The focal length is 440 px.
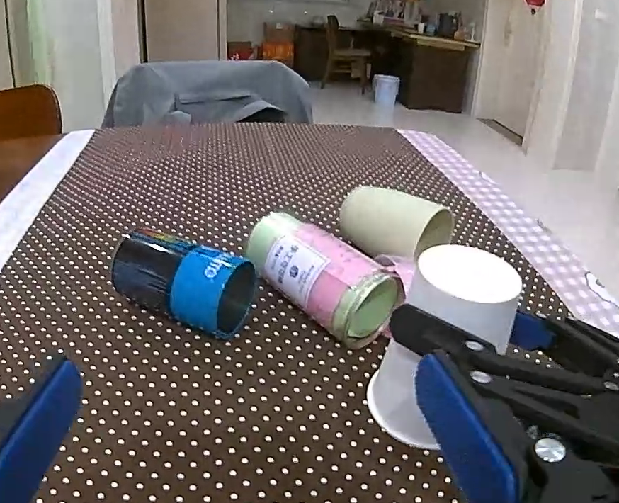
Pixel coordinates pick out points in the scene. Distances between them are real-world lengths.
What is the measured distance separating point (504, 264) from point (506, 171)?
2.94m

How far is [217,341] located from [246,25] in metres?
4.96

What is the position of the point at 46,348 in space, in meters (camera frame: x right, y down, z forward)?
(-0.213, 0.082, 0.305)

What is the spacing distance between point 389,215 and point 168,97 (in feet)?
2.51

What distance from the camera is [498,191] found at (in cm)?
65.0

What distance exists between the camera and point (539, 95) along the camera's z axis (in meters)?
2.97

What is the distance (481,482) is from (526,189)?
2.88 meters

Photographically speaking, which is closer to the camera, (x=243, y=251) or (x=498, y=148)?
(x=243, y=251)

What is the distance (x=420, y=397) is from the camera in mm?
117

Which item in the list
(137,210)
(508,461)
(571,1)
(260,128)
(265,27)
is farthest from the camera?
(265,27)

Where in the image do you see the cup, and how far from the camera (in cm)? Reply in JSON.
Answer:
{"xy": [469, 279], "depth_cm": 19.0}

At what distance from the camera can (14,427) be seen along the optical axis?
2.74 inches

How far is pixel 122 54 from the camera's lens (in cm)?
231.8

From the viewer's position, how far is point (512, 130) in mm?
3702

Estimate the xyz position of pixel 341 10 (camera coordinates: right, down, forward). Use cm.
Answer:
(45.3, -281.5, 459.9)

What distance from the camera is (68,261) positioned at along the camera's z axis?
1.331 feet

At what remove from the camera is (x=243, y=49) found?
14.555ft

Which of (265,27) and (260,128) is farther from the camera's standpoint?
(265,27)
